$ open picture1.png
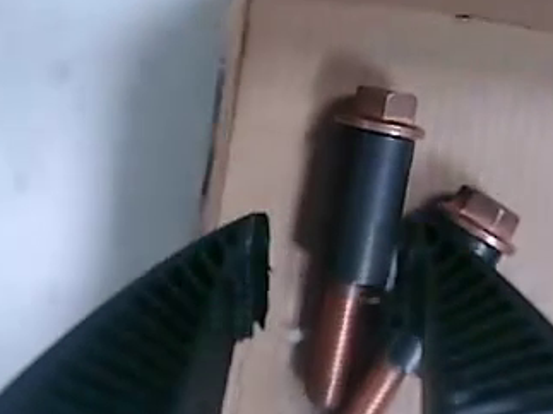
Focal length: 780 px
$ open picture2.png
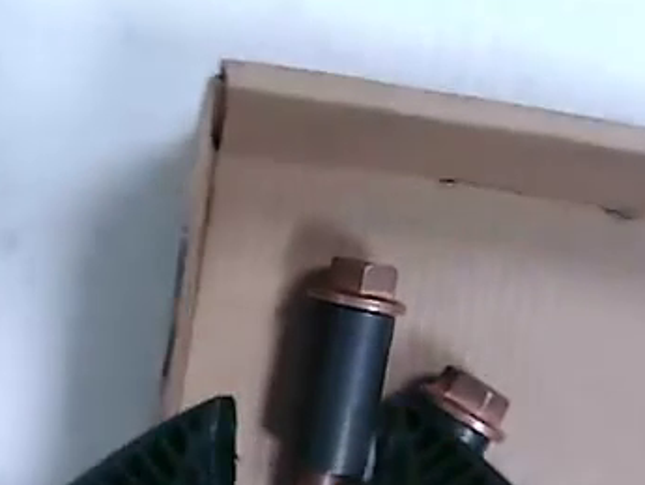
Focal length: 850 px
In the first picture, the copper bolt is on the right.
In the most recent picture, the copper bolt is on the right.
